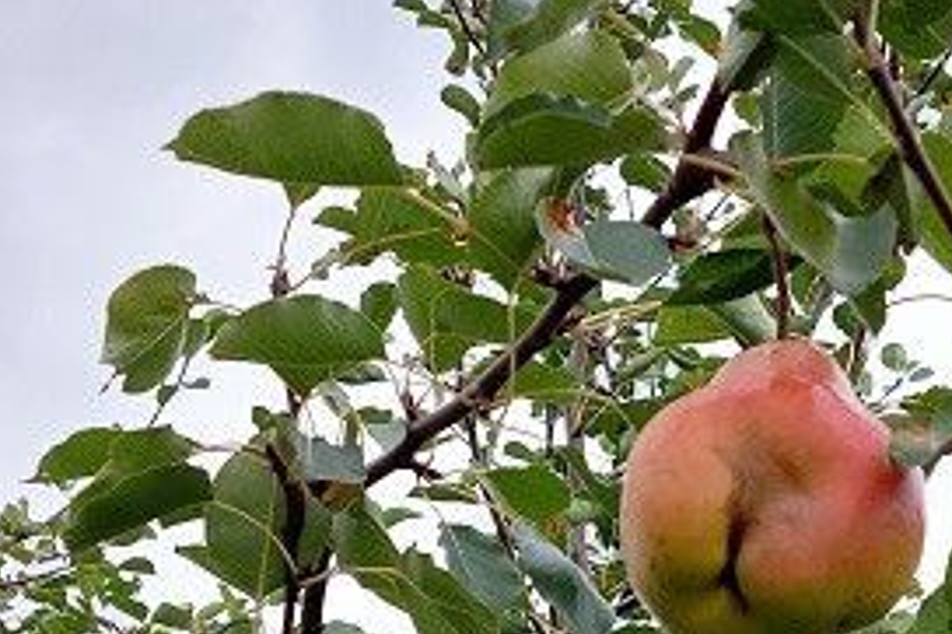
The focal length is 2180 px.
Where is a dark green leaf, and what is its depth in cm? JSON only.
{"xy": [292, 141], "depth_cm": 56.2}
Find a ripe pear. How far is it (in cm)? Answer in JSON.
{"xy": [768, 509], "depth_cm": 60.2}
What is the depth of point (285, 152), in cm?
56.5
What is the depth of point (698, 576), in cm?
61.2
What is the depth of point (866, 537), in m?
0.603
